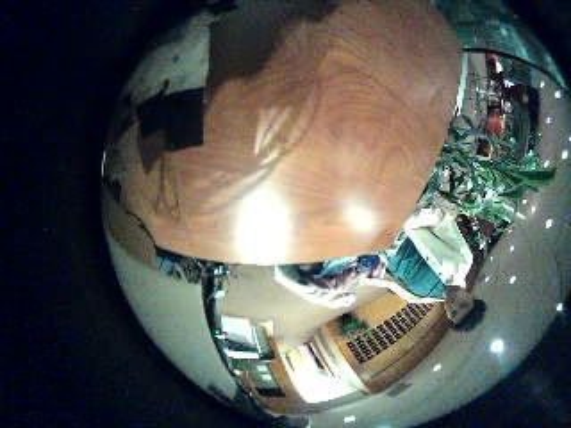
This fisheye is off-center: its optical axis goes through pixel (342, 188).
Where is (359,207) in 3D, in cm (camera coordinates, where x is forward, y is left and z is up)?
(19.2, -2.5, -2.8)

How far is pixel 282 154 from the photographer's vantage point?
115 millimetres

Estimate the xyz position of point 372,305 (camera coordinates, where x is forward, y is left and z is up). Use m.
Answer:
(3.275, -0.923, -3.680)

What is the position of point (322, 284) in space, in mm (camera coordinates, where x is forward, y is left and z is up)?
(422, 75, -352)

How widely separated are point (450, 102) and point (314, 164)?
30.5 centimetres

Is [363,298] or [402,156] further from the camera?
[363,298]

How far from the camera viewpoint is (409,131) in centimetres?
17.6

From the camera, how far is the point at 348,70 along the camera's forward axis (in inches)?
4.16

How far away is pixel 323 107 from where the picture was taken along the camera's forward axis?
0.374 ft

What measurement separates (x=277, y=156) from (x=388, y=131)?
0.439 feet

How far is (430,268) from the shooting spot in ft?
1.745

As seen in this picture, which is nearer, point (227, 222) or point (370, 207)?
point (227, 222)

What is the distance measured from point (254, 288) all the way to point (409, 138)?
6.197 feet

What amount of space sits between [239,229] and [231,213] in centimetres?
2.2

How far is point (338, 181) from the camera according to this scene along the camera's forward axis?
0.156m

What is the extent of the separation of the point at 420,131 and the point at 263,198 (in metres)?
0.238

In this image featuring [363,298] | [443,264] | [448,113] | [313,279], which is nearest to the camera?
[448,113]

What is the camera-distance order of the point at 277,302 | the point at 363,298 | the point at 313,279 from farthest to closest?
the point at 363,298 → the point at 277,302 → the point at 313,279

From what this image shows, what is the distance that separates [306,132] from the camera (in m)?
0.117

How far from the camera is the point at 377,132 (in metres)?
0.153

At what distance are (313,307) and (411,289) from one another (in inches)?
89.71

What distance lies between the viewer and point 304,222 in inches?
6.22
